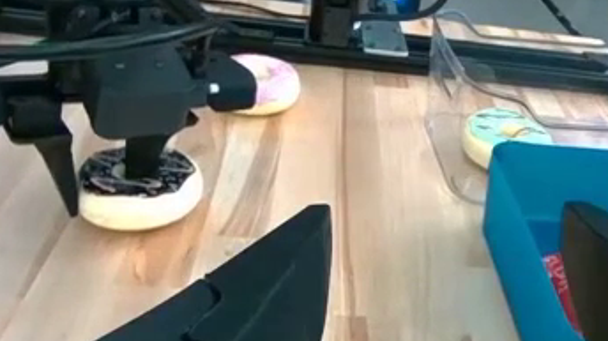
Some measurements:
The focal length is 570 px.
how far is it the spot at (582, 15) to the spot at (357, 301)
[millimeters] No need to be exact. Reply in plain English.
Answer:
It comes to 3627 mm.
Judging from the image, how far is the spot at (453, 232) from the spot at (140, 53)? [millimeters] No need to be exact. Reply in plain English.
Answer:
Around 249 mm.
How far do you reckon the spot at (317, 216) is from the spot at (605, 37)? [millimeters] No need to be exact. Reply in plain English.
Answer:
Estimated: 3504 mm.
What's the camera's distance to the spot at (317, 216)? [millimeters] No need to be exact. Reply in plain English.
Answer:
That's 99 mm.
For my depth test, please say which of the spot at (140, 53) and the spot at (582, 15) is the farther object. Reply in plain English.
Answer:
I think the spot at (582, 15).
